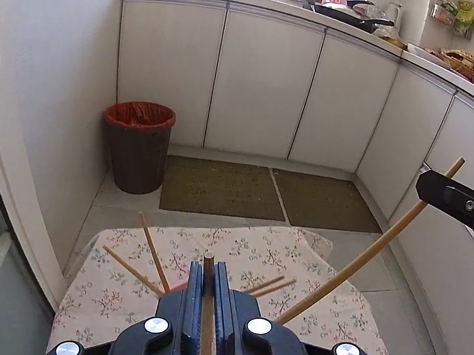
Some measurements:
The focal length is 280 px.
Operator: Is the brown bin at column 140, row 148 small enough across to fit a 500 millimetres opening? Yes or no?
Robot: yes
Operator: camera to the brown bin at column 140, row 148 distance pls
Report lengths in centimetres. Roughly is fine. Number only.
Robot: 95
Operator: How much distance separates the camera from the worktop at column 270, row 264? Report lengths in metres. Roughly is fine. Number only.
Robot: 0.57
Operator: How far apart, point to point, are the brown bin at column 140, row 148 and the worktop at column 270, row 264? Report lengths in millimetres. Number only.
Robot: 614
